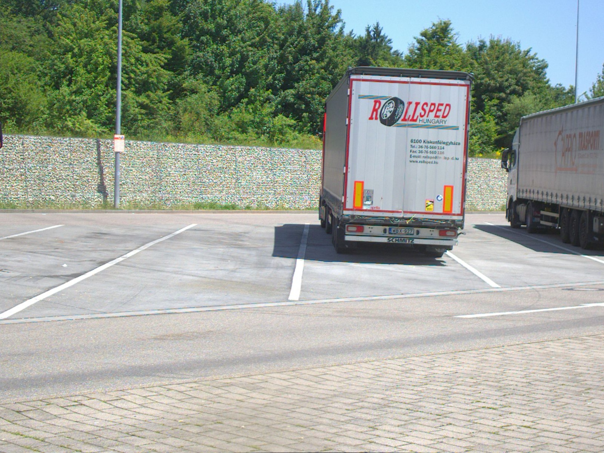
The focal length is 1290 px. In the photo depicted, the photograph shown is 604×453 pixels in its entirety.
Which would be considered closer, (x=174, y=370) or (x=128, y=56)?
(x=174, y=370)

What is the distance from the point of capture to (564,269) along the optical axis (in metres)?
26.9

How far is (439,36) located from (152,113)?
23.1 meters

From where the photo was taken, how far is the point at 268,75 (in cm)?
5739

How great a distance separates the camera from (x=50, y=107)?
162ft

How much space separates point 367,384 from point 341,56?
2042 inches

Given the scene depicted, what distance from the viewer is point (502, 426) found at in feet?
26.5

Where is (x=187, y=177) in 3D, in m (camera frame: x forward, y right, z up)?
(50.95, -4.51, 1.90)

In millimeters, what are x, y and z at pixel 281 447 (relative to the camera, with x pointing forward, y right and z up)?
(7163, -115, -1213)

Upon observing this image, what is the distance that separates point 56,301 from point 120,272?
4.76m

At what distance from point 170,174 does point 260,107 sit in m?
8.20

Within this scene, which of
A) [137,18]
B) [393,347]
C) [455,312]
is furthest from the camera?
[137,18]

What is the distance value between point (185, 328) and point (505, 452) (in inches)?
303

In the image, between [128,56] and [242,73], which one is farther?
[242,73]

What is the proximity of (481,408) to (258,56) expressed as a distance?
4986 centimetres

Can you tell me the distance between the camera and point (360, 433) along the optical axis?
25.1 feet

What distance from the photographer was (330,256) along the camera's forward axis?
27.9m

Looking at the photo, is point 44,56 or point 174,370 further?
point 44,56

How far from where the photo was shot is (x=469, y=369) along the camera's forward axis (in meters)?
10.4

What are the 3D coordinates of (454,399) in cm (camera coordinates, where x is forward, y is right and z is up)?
(889, 105, -119)

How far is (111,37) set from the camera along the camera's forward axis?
5156 centimetres

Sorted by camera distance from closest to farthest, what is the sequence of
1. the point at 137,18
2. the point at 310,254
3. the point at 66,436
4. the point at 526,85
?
the point at 66,436, the point at 310,254, the point at 137,18, the point at 526,85

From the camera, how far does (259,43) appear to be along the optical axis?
5819 cm
